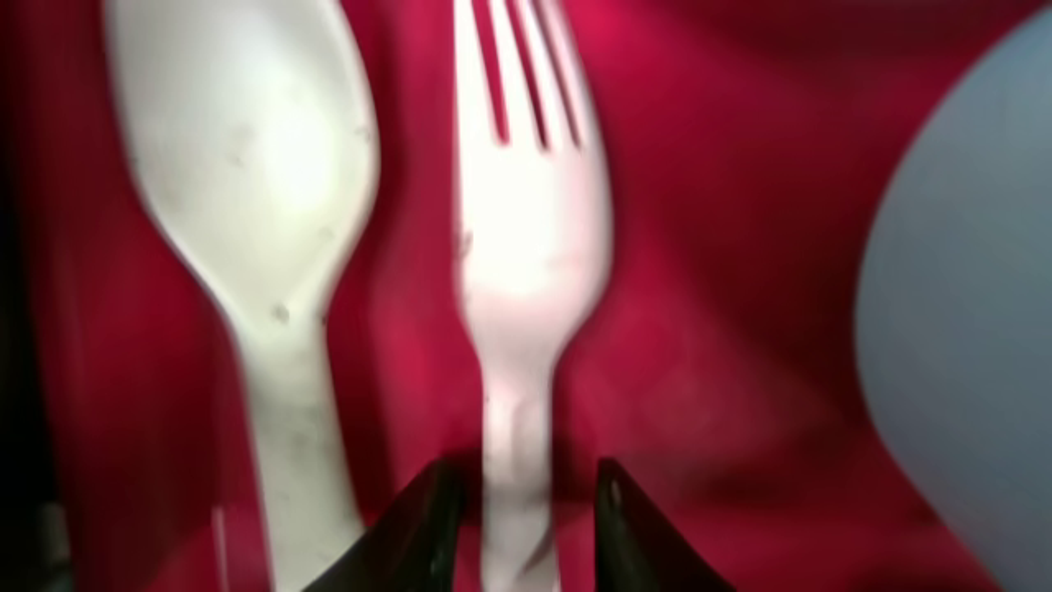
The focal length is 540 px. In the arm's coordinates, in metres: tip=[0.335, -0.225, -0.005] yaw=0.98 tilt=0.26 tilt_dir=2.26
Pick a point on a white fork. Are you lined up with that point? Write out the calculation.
White fork: at (530, 247)
Going straight down, the gripper lands at: (522, 481)
Offset right in the image: about 0.000 m
Offset up in the image: about 0.042 m
Image right, in the arm's axes = (cos(yaw), sin(yaw)) = (cos(0.98), sin(0.98)) = (0.557, 0.830)
Image up, in the arm's axes = (-sin(yaw), cos(yaw)) = (-0.830, 0.557)
Move = offset right * image right + offset up * image up = 0.000 * (0.557, 0.830) + 0.042 * (-0.830, 0.557) = (-0.035, 0.023) m
Target = tip + move = (0.335, -0.225) + (-0.035, 0.023) = (0.300, -0.202) m
Distance to move = sqrt((-0.035)^2 + 0.023^2) = 0.042 m
Lined up (within 0.02 m)? 0.042 >= 0.02, so no
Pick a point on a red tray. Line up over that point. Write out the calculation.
Red tray: at (724, 198)
Going straight down, the gripper lands at: (522, 481)
Offset right in the image: about 0.033 m
Offset up in the image: about 0.051 m
Image right, in the arm's axes = (cos(yaw), sin(yaw)) = (cos(0.98), sin(0.98)) = (0.557, 0.830)
Image up, in the arm's axes = (-sin(yaw), cos(yaw)) = (-0.830, 0.557)
Move = offset right * image right + offset up * image up = 0.033 * (0.557, 0.830) + 0.051 * (-0.830, 0.557) = (-0.024, 0.056) m
Target = tip + move = (0.335, -0.225) + (-0.024, 0.056) = (0.311, -0.169) m
Distance to move = sqrt((-0.024)^2 + 0.056^2) = 0.061 m
Lined up before the move (within 0.02 m)? 0.061 >= 0.02, so no
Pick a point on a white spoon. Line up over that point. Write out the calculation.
White spoon: at (249, 165)
Going straight down, the gripper lands at: (522, 481)
Offset right in the image: about -0.041 m
Offset up in the image: about 0.056 m
Image right, in the arm's axes = (cos(yaw), sin(yaw)) = (cos(0.98), sin(0.98)) = (0.557, 0.830)
Image up, in the arm's axes = (-sin(yaw), cos(yaw)) = (-0.830, 0.557)
Move = offset right * image right + offset up * image up = -0.041 * (0.557, 0.830) + 0.056 * (-0.830, 0.557) = (-0.069, -0.003) m
Target = tip + move = (0.335, -0.225) + (-0.069, -0.003) = (0.266, -0.228) m
Distance to move = sqrt((-0.069)^2 + (-0.003)^2) = 0.069 m
Lined up before the move (within 0.02 m)? 0.069 >= 0.02, so no
